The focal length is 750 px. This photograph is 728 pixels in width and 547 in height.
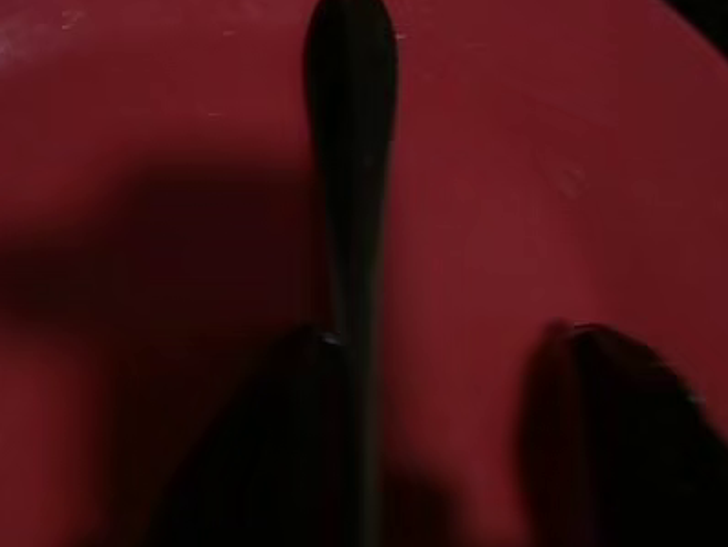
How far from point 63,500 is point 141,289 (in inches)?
1.26

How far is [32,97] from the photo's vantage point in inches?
5.12

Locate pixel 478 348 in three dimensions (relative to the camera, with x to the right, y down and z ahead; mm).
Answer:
(18, 12, 117)

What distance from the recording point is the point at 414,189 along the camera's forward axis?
12.8cm

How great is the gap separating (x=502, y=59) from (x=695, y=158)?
0.037 meters

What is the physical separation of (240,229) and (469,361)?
42 mm

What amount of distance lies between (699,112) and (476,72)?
0.039 meters

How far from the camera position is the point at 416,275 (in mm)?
123

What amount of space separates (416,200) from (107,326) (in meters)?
0.054

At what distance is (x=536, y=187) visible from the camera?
0.415ft

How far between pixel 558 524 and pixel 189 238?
2.80 inches

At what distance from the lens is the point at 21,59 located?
0.434ft

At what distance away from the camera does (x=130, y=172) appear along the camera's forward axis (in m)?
0.126

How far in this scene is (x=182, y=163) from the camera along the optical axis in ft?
0.416

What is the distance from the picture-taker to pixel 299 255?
4.82 inches

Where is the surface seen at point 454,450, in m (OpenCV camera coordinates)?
(0.014, 0.026, 0.113)

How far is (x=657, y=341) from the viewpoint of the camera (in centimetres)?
11.3

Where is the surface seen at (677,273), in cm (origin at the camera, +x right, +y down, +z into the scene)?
(4.9, 0.0, 11.5)
